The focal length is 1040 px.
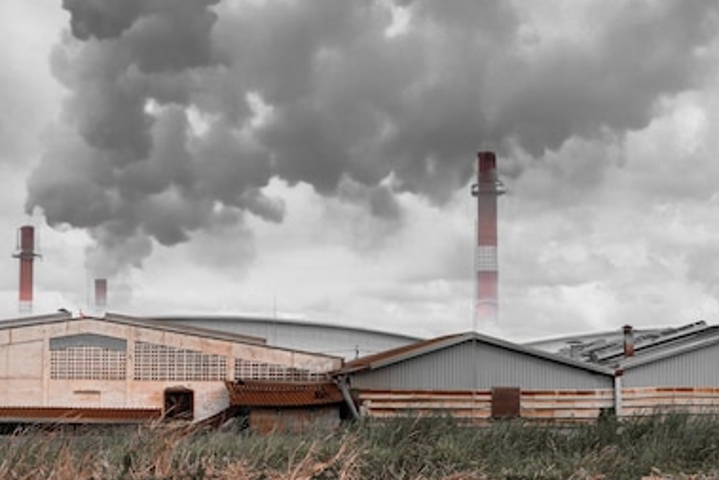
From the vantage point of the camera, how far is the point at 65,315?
152ft

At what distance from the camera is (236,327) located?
63.0m

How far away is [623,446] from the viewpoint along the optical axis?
996 cm

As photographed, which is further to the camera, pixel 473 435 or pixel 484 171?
pixel 484 171

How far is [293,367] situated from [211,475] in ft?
108

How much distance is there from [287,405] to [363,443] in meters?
24.7

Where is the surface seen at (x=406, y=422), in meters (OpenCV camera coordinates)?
(0.47, 1.80, 10.19)

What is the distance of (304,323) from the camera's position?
60.2 m

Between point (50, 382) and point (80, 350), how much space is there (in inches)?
63.9

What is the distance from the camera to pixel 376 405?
33.0 metres

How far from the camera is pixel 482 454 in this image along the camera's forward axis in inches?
377

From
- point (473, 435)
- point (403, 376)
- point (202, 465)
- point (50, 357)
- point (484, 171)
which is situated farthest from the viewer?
point (484, 171)

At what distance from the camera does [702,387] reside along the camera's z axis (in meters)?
33.9

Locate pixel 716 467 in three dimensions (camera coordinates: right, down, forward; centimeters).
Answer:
(306, 196, 876)

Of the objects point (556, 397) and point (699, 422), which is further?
point (556, 397)

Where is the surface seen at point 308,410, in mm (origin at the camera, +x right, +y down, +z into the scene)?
(-1672, 5593, 33812)

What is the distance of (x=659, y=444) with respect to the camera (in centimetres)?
963

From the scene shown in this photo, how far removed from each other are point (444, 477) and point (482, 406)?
2579cm

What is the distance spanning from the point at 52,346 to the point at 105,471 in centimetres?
3293

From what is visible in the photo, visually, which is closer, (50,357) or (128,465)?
(128,465)

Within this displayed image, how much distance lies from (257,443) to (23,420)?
28.8m

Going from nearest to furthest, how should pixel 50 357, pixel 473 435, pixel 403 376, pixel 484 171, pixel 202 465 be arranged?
pixel 202 465, pixel 473 435, pixel 403 376, pixel 50 357, pixel 484 171

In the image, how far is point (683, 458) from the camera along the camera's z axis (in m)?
9.30
